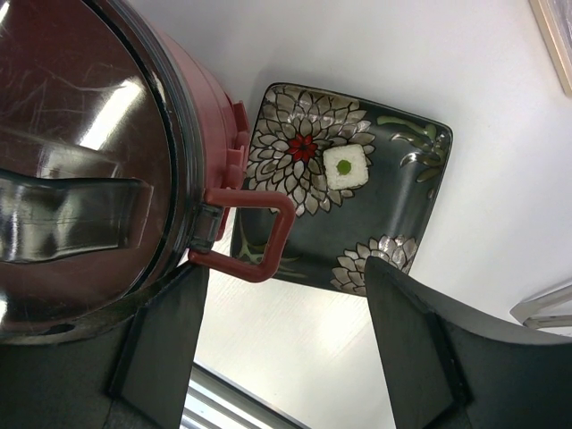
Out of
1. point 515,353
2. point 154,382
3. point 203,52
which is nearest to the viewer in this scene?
point 515,353

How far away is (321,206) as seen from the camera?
14.53 inches

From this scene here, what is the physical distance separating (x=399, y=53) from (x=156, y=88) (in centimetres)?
29.8

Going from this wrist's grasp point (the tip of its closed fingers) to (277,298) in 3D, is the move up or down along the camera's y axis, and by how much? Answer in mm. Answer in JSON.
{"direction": "down", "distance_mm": 73}

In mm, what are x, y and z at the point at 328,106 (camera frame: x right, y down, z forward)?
(37, -106, 334)

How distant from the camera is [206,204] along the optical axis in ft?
0.415

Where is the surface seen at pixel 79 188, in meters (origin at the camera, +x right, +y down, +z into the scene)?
(-0.062, -0.009, 0.103)

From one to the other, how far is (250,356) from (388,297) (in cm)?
34.5

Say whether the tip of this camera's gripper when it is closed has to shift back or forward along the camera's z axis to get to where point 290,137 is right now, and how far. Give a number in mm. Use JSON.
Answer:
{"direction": "forward", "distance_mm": 198}

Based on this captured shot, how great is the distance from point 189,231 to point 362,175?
0.243 metres

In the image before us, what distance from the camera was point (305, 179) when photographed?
361mm

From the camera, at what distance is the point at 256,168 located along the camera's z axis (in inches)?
13.65

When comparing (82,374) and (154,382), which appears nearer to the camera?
(82,374)

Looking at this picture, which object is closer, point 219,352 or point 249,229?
point 249,229

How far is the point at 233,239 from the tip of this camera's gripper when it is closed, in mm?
213

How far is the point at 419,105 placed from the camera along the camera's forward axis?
35.4 centimetres

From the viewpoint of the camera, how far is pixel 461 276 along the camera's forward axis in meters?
0.406

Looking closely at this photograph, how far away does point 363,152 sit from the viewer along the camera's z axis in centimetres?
33.3

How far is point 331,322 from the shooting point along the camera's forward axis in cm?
41.3

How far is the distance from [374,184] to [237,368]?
27.3cm

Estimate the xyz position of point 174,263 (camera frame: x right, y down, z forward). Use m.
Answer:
(-0.042, 0.017, 0.129)

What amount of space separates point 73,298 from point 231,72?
0.896 feet

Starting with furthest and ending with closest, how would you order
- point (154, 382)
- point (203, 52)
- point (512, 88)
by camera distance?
point (512, 88)
point (203, 52)
point (154, 382)

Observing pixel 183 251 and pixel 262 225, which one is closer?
pixel 183 251

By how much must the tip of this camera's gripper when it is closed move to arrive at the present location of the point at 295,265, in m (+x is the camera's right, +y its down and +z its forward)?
(0.008, 0.032, 0.227)

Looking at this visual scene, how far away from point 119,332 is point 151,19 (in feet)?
1.110

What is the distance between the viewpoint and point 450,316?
0.274 feet
